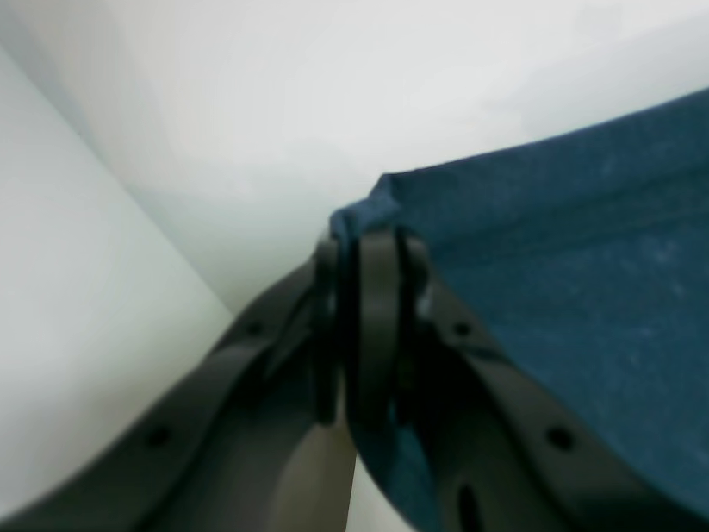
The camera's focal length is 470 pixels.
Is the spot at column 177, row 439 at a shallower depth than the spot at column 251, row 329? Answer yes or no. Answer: yes
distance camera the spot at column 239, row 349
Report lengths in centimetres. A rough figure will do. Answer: 8 cm
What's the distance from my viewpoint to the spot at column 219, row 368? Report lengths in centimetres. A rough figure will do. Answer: 7 cm
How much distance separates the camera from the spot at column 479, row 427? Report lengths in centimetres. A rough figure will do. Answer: 7 cm
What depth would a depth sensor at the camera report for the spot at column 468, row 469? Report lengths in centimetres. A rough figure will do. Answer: 8 cm
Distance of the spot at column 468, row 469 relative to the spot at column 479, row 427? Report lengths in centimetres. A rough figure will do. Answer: 1 cm
